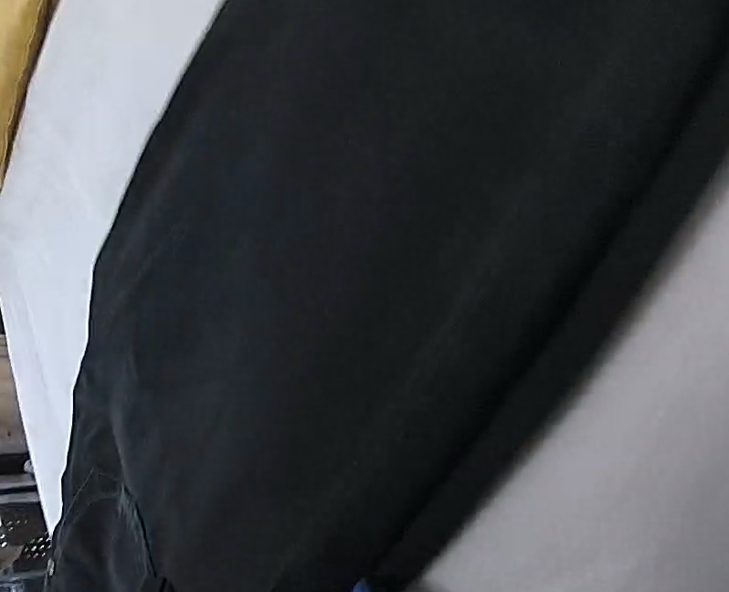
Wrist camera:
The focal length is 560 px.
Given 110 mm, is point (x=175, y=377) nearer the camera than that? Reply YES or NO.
NO
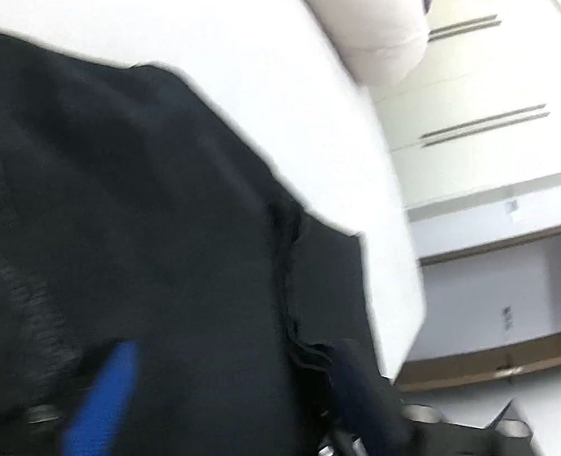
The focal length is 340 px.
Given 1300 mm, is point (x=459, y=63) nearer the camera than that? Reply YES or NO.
NO
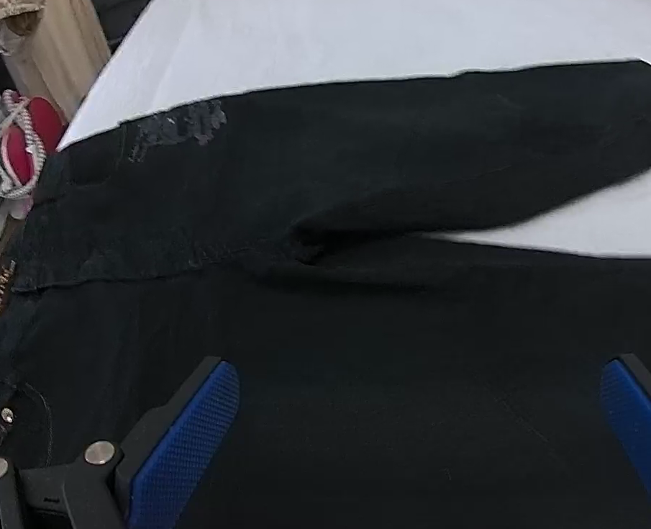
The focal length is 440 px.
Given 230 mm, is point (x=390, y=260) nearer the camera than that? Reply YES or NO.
NO
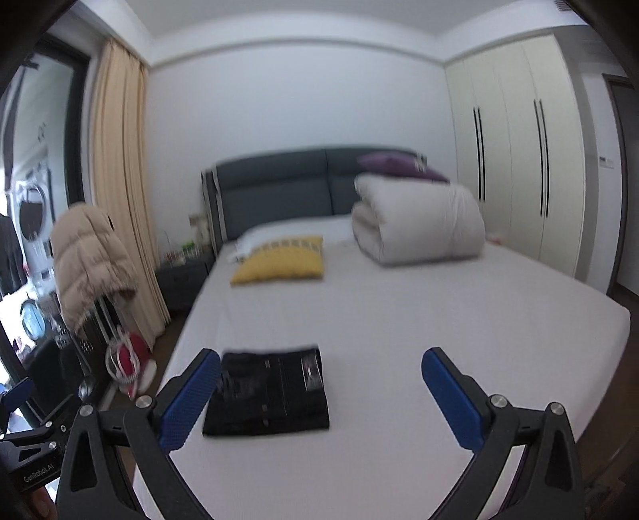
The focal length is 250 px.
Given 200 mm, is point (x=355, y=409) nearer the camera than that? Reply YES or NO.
NO
